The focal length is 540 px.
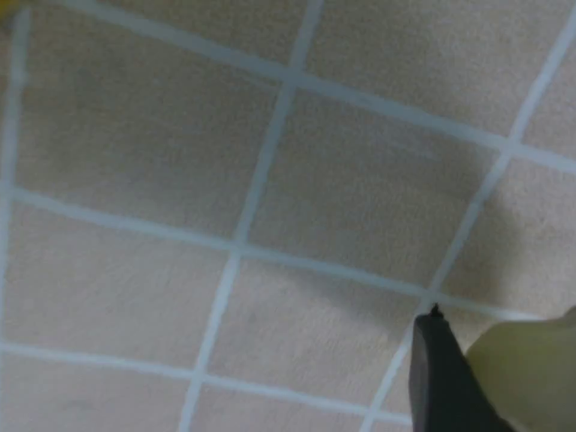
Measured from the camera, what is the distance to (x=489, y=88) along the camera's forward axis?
0.353ft

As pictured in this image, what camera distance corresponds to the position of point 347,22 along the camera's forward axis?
0.10m

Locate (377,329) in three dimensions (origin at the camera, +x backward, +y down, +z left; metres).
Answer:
(-0.132, 0.028, -0.022)

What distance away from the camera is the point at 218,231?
4.63 inches

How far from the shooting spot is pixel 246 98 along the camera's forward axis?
10.5cm

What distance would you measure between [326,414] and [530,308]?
5.8cm

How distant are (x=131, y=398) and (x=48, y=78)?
3.12 inches

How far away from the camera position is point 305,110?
0.11m

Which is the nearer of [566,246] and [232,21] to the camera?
[232,21]

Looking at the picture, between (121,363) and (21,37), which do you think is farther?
(121,363)

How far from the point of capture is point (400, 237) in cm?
12.1

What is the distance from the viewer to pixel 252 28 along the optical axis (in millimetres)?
99

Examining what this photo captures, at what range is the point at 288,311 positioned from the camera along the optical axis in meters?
0.13

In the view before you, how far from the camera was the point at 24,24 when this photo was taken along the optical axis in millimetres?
96

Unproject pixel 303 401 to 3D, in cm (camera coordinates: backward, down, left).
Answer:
(-14.0, 4.8, -0.4)

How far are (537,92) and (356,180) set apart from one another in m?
0.04

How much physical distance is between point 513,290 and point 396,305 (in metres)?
0.03

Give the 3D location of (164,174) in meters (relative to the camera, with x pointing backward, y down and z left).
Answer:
(-0.111, -0.008, 0.025)

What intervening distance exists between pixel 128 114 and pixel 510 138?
77 millimetres

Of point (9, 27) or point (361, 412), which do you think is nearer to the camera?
point (9, 27)

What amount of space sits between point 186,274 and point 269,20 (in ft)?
0.19
